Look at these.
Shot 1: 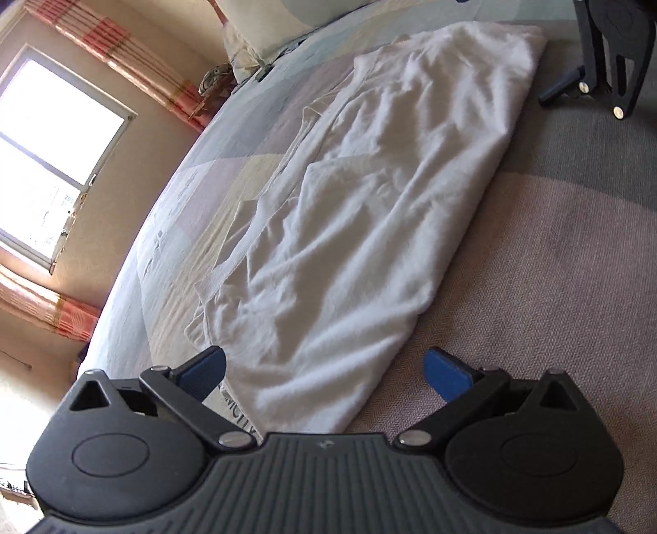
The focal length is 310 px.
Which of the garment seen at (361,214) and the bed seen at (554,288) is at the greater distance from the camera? garment
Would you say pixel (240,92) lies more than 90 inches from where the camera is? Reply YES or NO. NO
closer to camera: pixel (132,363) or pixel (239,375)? pixel (239,375)
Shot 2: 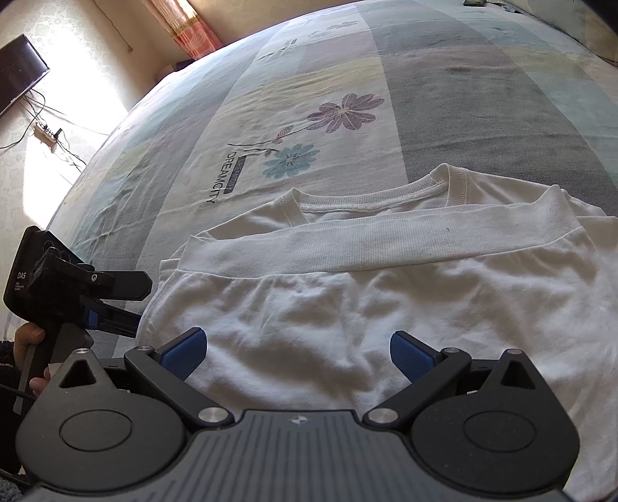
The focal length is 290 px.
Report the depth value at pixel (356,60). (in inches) 17.1
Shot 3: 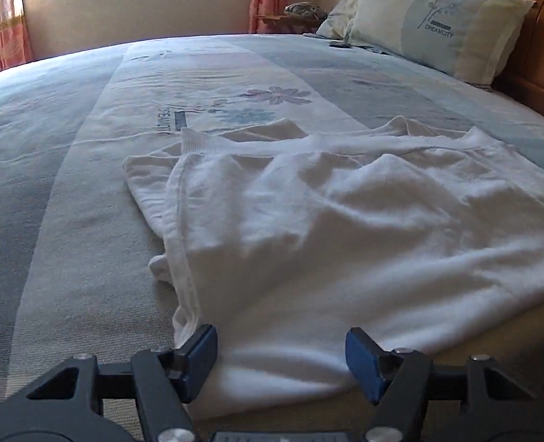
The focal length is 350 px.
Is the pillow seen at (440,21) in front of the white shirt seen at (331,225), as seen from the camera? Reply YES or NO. NO
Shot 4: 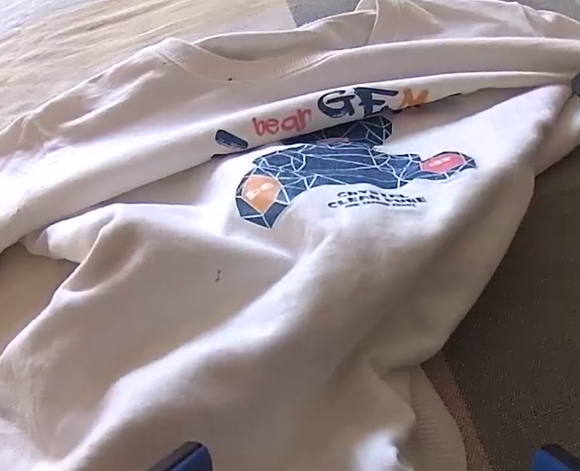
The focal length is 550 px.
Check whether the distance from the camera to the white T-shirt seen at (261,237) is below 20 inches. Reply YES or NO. YES
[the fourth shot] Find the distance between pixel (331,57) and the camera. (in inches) 13.1
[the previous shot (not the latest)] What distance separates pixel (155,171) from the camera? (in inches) 10.7
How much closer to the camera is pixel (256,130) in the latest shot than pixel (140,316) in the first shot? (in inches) 9.8
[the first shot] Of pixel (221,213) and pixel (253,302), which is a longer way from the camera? pixel (221,213)
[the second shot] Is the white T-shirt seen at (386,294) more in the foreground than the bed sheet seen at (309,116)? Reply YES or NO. YES
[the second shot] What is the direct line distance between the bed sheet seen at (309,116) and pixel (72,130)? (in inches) 75.2
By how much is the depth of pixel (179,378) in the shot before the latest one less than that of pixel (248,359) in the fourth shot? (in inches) 2.9
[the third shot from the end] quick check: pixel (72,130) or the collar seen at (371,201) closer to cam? collar seen at (371,201)
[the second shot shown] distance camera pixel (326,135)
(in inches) 13.3
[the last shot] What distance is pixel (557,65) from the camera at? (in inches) 11.8
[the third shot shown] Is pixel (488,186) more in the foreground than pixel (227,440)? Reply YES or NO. NO
